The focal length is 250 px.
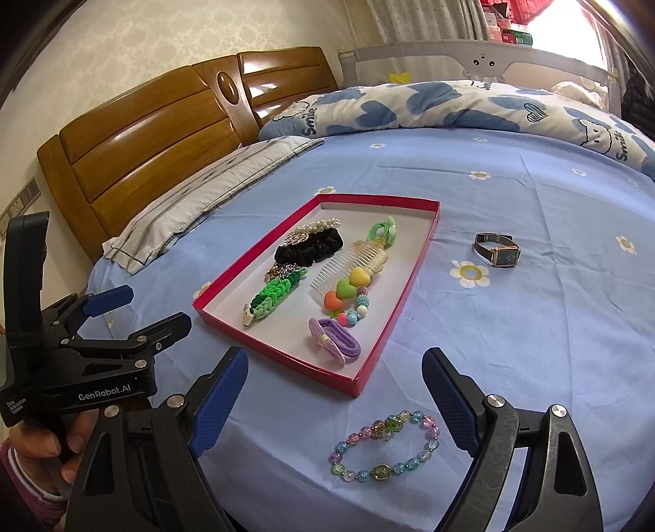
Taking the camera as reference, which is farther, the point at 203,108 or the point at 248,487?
the point at 203,108

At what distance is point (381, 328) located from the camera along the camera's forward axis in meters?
0.218

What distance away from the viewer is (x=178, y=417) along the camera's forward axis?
6.0 centimetres

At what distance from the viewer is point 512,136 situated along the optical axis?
554 millimetres

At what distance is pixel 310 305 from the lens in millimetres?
261

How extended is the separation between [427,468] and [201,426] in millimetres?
138

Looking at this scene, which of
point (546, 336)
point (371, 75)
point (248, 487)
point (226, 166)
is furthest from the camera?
point (371, 75)

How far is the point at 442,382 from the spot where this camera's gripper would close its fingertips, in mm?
60

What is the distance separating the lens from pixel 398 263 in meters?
0.282

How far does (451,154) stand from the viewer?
1.684ft

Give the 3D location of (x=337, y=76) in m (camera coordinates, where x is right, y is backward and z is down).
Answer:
(0.035, -1.363, -1.468)

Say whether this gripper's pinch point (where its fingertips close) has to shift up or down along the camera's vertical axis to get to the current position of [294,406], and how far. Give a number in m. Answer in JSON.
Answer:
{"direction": "down", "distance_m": 0.060}

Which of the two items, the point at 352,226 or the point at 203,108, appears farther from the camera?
the point at 203,108

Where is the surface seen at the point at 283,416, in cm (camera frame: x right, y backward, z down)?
(-3.8, -17.2, 10.4)

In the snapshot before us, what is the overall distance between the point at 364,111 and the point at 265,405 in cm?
95.0

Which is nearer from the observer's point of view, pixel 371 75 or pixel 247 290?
pixel 247 290

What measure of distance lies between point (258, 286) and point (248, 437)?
0.184m

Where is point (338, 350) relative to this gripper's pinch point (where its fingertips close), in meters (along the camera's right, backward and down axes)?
(0.003, -0.057, 0.016)

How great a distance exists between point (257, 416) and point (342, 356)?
0.085 meters

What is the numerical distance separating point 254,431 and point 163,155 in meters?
1.011

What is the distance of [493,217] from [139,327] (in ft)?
1.807

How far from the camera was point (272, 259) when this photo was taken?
0.342 meters

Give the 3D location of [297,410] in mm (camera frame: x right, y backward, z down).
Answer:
(-27, -174, 99)

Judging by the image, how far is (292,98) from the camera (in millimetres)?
1149

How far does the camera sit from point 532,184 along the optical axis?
13.76 inches

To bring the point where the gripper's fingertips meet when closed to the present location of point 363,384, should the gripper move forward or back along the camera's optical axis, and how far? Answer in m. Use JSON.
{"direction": "forward", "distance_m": 0.046}

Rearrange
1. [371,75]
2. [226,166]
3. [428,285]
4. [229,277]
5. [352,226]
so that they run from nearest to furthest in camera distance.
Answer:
1. [428,285]
2. [229,277]
3. [352,226]
4. [226,166]
5. [371,75]
